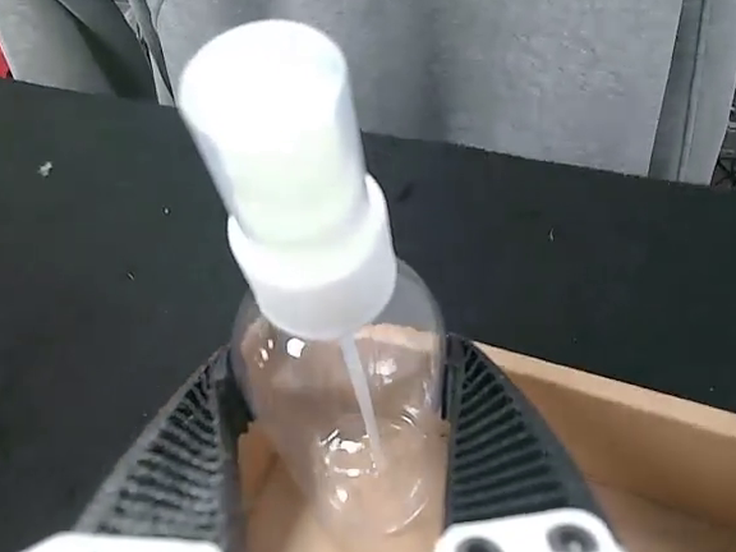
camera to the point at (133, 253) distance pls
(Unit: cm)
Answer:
26.5 cm.
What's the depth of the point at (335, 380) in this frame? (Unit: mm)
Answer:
107 mm.
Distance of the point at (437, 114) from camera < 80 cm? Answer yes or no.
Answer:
Yes.
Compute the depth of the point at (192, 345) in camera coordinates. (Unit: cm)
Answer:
23.1 cm.
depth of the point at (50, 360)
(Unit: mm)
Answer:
235 mm.
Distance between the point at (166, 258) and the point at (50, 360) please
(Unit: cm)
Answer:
6.2 cm.
